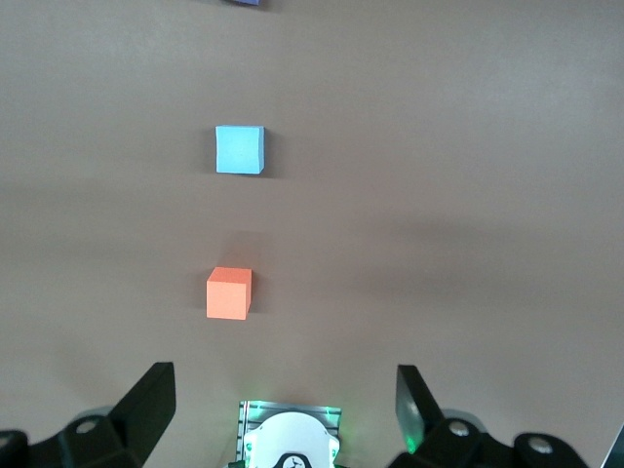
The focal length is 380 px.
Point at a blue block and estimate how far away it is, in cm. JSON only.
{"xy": [239, 143], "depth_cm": 50.9}
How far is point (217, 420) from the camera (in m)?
0.725
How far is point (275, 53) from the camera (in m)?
0.532
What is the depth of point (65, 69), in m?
0.530
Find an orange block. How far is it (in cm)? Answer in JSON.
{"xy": [228, 285], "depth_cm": 57.2}
